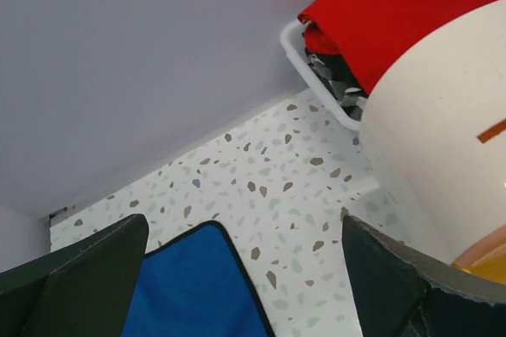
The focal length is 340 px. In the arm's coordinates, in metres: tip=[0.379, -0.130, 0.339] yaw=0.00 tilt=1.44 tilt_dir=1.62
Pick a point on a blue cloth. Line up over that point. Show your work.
Blue cloth: at (196, 318)
Going straight down, the gripper lands at: (333, 327)
Offset right in the picture ≈ -0.182 m
Offset up in the picture ≈ 0.019 m
Picture right, in the arm's axes = (cos(yaw), sin(yaw)) = (cos(0.00), sin(0.00)) = (1.000, 0.000)
Picture up, in the arm's axes = (-sin(yaw), cos(yaw)) = (0.000, 1.000)
Move = offset right × picture right + offset up × picture up = -0.182 × (1.000, 0.000) + 0.019 × (0.000, 1.000) = (-0.182, 0.019) m
New position = tip + move = (0.379, -0.130) + (-0.182, 0.019) = (0.197, -0.111) m
Length of the move = √((-0.182)² + 0.019²) = 0.183 m
Already lined up (within 0.02 m)? 0.183 ≥ 0.02, so no
